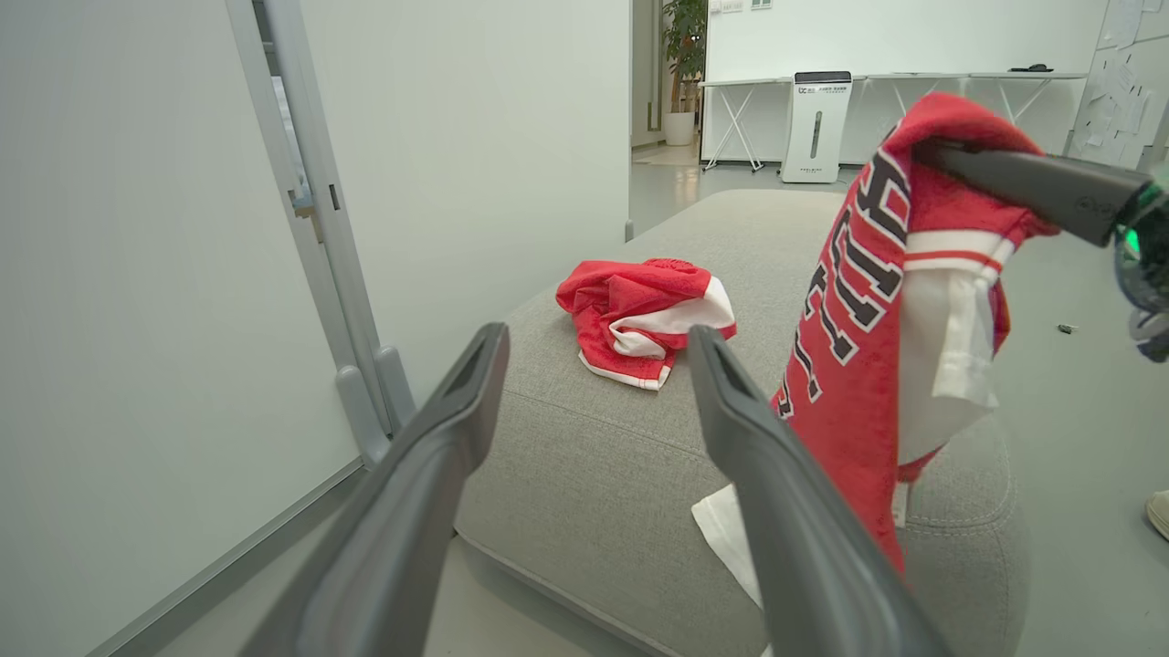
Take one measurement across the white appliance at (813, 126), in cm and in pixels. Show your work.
Real span: about 28.7 cm
Edges: (789, 123), (843, 130)
Apparent span = sqrt((843 - 789)^2 + (130 - 123)^2) = 54 px
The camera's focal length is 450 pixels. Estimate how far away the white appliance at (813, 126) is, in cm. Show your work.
Distance = focal length * real span / apparent span = 450 * 28.7 / 54 = 239.2 cm
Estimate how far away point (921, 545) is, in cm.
27.7
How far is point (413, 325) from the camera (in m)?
0.75
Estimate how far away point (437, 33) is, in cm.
67.4
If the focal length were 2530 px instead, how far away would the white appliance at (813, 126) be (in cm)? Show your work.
Distance = focal length * real span / apparent span = 2530 * 28.7 / 54 = 1344.6 cm
